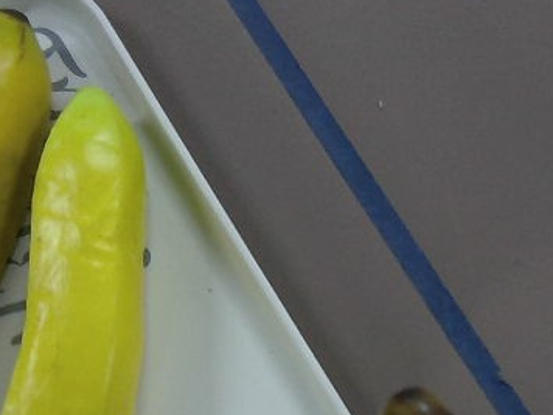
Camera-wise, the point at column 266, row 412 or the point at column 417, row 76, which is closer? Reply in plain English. The point at column 266, row 412 is nearer.
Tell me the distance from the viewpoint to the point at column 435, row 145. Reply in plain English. Somewhere near 0.271 m.
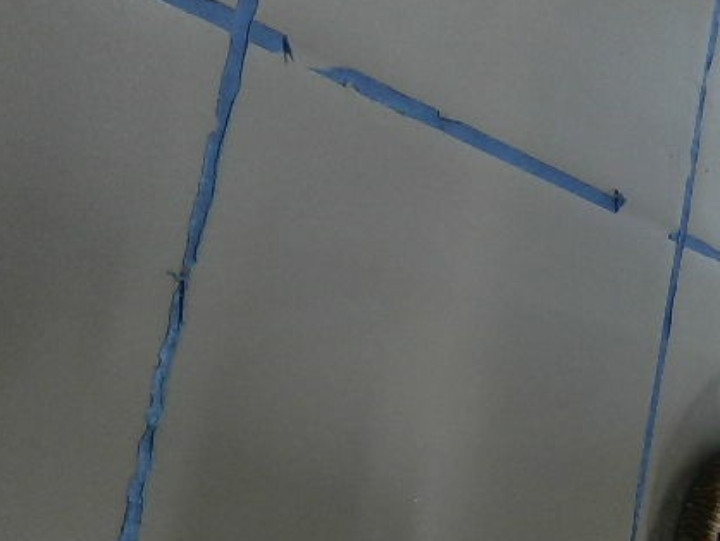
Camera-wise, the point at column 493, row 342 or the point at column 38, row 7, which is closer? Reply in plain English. The point at column 38, row 7 is nearer.
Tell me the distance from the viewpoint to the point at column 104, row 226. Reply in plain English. Somewhere near 0.302 m.
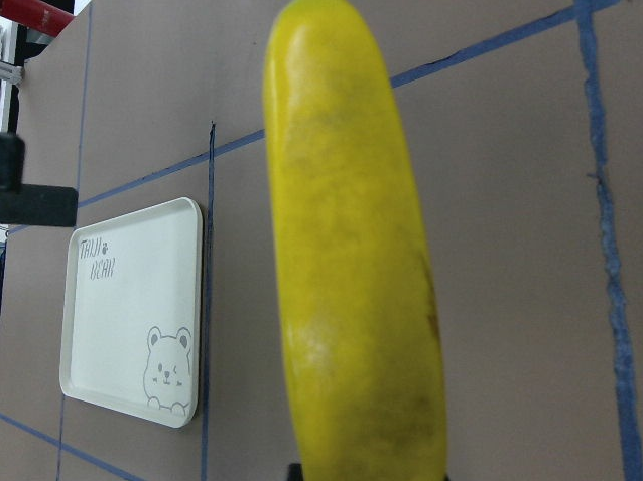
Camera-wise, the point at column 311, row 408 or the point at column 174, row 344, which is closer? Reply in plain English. The point at column 311, row 408 is nearer.
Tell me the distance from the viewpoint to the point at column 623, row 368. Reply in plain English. Somewhere near 0.263 m.
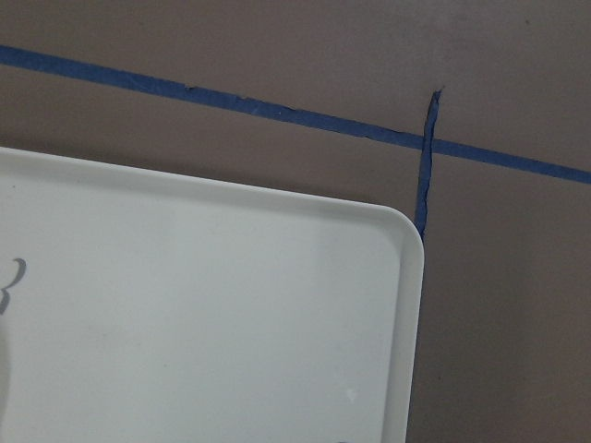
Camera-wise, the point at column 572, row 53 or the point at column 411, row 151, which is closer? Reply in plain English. The point at column 411, row 151 is nearer.
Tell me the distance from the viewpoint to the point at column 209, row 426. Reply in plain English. Somewhere near 0.252 m.
